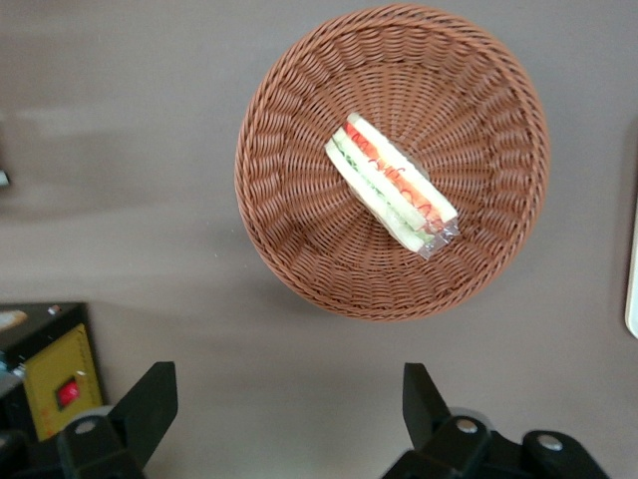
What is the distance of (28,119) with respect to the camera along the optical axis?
0.418 metres

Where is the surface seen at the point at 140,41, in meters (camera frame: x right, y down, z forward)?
(-0.186, -0.208, 0.393)

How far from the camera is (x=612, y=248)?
16.78 inches

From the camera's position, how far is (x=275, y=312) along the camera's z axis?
46.3 cm

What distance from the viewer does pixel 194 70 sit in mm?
398

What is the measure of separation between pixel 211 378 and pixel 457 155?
0.393m

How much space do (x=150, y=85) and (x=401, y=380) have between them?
44.4 cm

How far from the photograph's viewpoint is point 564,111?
15.48 inches

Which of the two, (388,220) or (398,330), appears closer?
(388,220)

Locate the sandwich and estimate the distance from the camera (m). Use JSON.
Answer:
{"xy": [390, 182], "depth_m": 0.325}

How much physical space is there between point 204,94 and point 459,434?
400 mm

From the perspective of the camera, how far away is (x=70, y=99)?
411 millimetres

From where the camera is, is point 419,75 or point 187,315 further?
point 187,315

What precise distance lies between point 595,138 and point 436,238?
0.247 m

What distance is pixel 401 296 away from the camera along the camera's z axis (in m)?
0.409

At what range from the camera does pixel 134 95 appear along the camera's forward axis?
407 millimetres

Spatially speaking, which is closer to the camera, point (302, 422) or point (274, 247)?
point (274, 247)

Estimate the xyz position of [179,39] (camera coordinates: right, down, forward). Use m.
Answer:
(-0.145, -0.209, 0.391)
